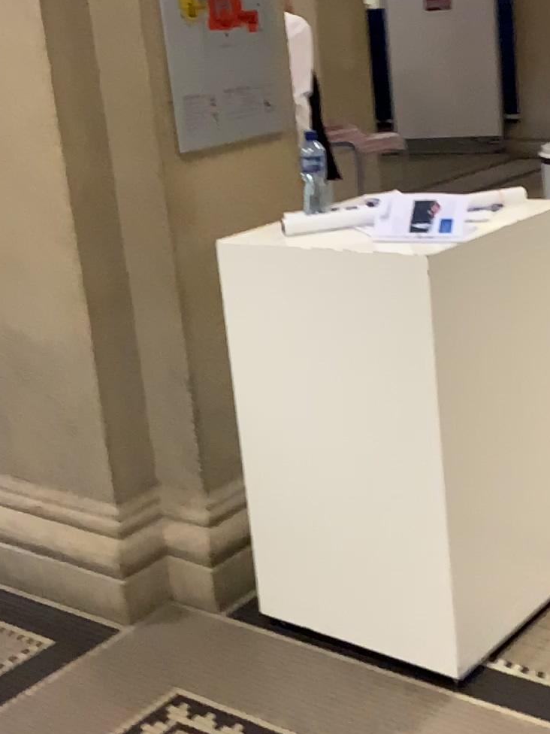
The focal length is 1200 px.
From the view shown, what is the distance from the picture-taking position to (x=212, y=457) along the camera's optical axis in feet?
10.5

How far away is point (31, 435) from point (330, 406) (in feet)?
3.39

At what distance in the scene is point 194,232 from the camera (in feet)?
10.1

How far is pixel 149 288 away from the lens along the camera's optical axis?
10.1 feet

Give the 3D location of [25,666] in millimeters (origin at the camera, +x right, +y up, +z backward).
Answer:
(-617, -740, -3038)

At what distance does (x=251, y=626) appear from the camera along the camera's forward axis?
121 inches

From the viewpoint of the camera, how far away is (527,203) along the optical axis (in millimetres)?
2740

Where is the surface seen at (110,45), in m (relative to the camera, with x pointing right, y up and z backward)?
(-0.41, 0.79, -2.95)

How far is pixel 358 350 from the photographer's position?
259 cm

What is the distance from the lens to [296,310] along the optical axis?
2681mm

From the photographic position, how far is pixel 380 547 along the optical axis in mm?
2725

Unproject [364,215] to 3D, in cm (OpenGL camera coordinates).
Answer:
(21, 36, -281)

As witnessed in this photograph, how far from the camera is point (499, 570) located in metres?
2.79
